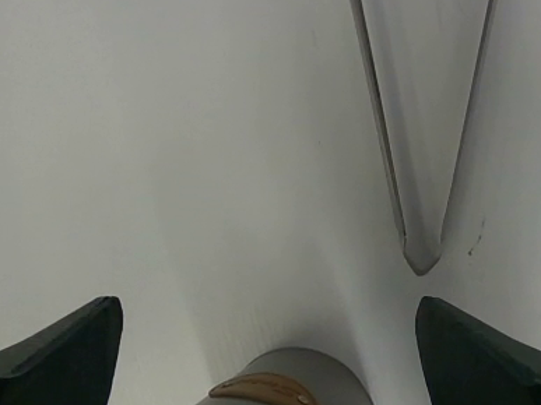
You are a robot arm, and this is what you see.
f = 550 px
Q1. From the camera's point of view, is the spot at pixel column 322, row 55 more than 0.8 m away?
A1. no

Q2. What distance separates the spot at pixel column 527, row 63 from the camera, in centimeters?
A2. In camera coordinates, the spot at pixel column 527, row 63 has a depth of 31.7 cm.

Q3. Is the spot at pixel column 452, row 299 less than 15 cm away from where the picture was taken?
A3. no

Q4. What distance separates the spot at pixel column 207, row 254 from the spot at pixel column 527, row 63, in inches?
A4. A string stretched from the spot at pixel column 207, row 254 to the spot at pixel column 527, row 63 would measure 9.2 in.

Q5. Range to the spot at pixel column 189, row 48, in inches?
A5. The spot at pixel column 189, row 48 is at a depth of 15.2 in.

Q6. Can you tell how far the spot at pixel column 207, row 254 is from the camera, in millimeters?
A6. Measured from the camera, the spot at pixel column 207, row 254 is 381 mm away.

